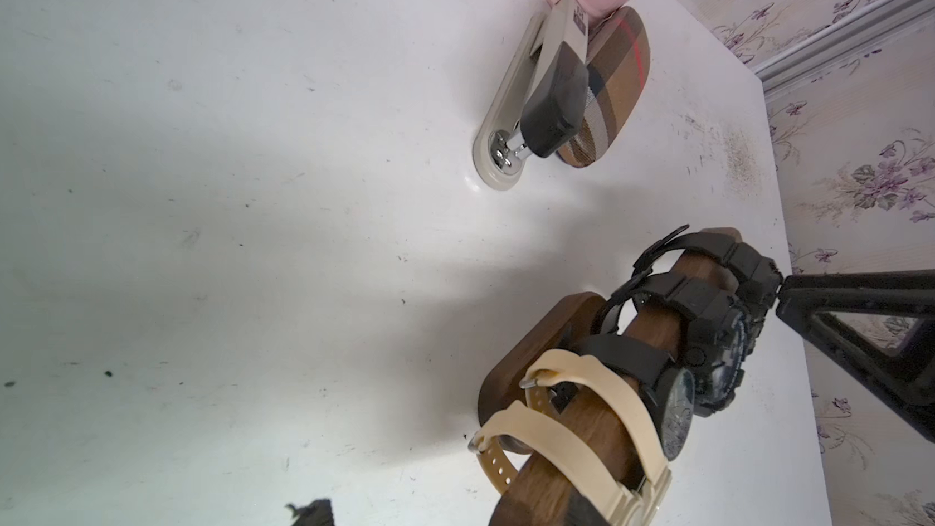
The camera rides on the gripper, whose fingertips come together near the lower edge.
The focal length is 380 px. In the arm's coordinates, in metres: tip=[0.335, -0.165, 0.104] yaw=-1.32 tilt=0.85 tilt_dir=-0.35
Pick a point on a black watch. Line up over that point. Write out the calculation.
Black watch: pixel (712, 311)
Going straight down, the gripper lands at: (342, 459)
Error right in the picture ≈ 0.146 m
Error up in the picture ≈ 0.063 m
Picture right, in the arm's axes = (cos(yaw), sin(yaw)) = (cos(-1.32), sin(-1.32)) = (0.248, -0.969)
Picture up, in the arm's axes = (-sin(yaw), cos(yaw)) = (0.969, 0.248)
Move = error right × picture right + error up × picture up = 0.146 × (0.248, -0.969) + 0.063 × (0.969, 0.248) = (0.097, -0.126) m
New position = tip + move = (0.335, -0.165) + (0.097, -0.126) = (0.432, -0.291) m
Distance to move = √(0.097² + (-0.126)²) = 0.159 m
Lined up before moving (within 0.02 m)? 0.159 ≥ 0.02, so no
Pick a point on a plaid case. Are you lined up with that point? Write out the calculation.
Plaid case: pixel (620, 41)
Going straight down, the gripper lands at: (342, 459)
Error right in the picture ≈ 0.184 m
Error up in the picture ≈ 0.270 m
Picture right, in the arm's axes = (cos(yaw), sin(yaw)) = (cos(-1.32), sin(-1.32)) = (0.248, -0.969)
Picture up, in the arm's axes = (-sin(yaw), cos(yaw)) = (0.969, 0.248)
Move = error right × picture right + error up × picture up = 0.184 × (0.248, -0.969) + 0.270 × (0.969, 0.248) = (0.307, -0.111) m
New position = tip + move = (0.335, -0.165) + (0.307, -0.111) = (0.642, -0.276) m
Distance to move = √(0.307² + (-0.111)²) = 0.326 m
Lined up (within 0.02 m)? 0.326 ≥ 0.02, so no
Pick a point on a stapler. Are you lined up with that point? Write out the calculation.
Stapler: pixel (534, 116)
Going straight down, the gripper lands at: (342, 459)
Error right in the picture ≈ 0.082 m
Error up in the picture ≈ 0.166 m
Picture right, in the arm's axes = (cos(yaw), sin(yaw)) = (cos(-1.32), sin(-1.32)) = (0.248, -0.969)
Picture up, in the arm's axes = (-sin(yaw), cos(yaw)) = (0.969, 0.248)
Move = error right × picture right + error up × picture up = 0.082 × (0.248, -0.969) + 0.166 × (0.969, 0.248) = (0.181, -0.038) m
New position = tip + move = (0.335, -0.165) + (0.181, -0.038) = (0.516, -0.203) m
Distance to move = √(0.181² + (-0.038)²) = 0.185 m
Lined up (within 0.02 m)? 0.185 ≥ 0.02, so no
